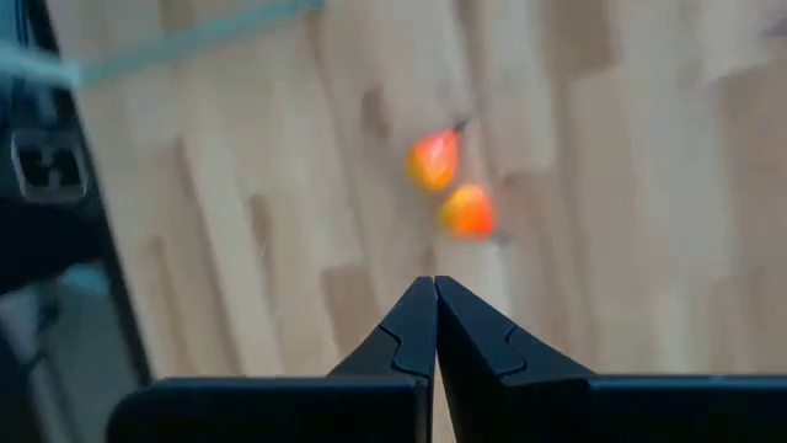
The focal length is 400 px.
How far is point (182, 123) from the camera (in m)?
0.305
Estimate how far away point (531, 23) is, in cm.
23.7
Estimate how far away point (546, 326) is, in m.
0.261
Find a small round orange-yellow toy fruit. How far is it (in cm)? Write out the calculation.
Position in the image: (469, 217)
Opposite edges: (440, 212), (494, 212)
Size in pixels = 494 − 440 = 54 px
True size ≈ 3.5 cm
Depth = focal length × true size ÷ size in pixels = 400 × 3.5 ÷ 54 = 25.9 cm
